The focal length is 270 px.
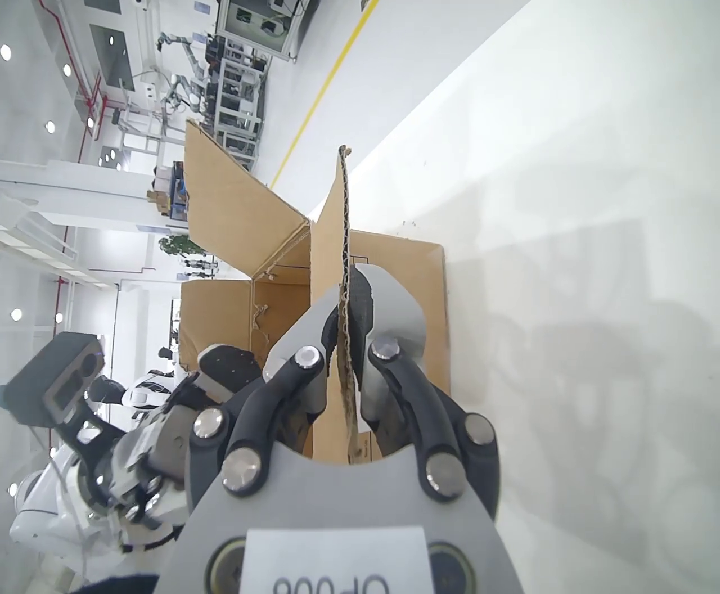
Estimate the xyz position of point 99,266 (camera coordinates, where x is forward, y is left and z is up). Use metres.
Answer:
(6.622, 6.426, 0.582)

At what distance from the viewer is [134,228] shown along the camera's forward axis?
5.798m

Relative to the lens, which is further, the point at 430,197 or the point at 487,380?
the point at 430,197

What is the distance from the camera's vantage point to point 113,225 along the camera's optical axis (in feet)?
18.452

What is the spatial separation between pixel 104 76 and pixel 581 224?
9520 millimetres

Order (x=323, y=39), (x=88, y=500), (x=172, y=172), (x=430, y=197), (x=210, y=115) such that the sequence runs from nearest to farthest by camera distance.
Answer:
1. (x=88, y=500)
2. (x=430, y=197)
3. (x=323, y=39)
4. (x=210, y=115)
5. (x=172, y=172)

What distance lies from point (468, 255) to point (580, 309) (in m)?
0.108

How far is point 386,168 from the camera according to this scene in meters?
0.392

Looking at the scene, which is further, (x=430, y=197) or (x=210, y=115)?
(x=210, y=115)

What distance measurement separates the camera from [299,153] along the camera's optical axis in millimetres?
2697

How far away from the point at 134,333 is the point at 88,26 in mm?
7044

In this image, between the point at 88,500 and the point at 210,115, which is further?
the point at 210,115

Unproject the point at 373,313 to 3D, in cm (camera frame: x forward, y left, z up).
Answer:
(9.5, -0.7, -0.9)

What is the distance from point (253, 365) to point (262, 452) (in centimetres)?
21.0

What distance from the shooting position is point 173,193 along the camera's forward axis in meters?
5.572

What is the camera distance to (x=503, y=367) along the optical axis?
0.233 metres

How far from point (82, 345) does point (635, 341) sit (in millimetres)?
384

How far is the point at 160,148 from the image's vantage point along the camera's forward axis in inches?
199.75

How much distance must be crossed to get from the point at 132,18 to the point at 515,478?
8.530 metres

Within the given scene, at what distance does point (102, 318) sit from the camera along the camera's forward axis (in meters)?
6.942

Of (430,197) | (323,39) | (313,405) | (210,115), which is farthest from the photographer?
(210,115)

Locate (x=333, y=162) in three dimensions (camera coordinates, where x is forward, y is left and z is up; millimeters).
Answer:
(2012, 140, 947)

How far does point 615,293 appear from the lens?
0.543ft
